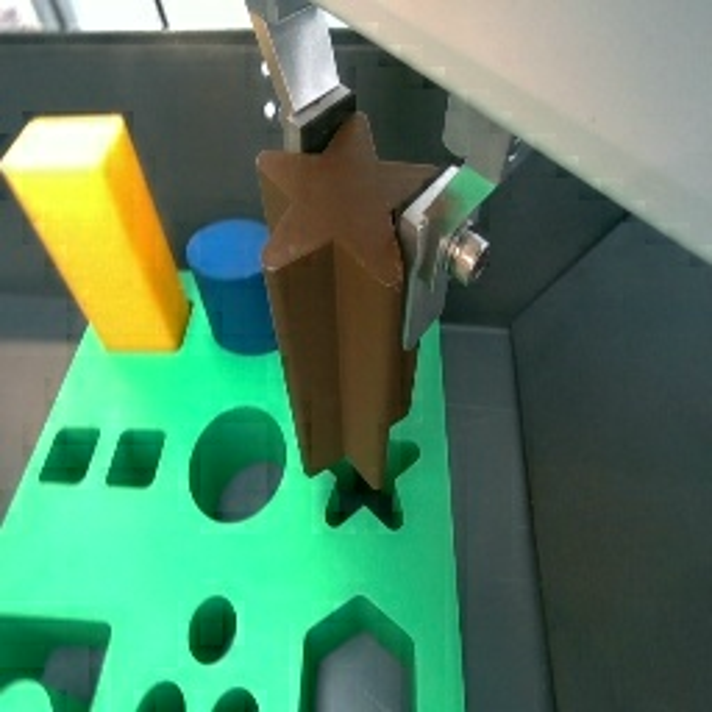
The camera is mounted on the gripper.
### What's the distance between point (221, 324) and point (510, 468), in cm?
19.2

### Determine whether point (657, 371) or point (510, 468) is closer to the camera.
point (657, 371)

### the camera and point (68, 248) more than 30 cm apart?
No

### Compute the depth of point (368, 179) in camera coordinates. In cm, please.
12.8

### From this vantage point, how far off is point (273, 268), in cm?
11.2

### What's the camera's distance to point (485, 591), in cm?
24.3

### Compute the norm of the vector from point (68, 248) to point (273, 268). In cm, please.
17.0

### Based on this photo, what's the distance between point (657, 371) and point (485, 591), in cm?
12.7

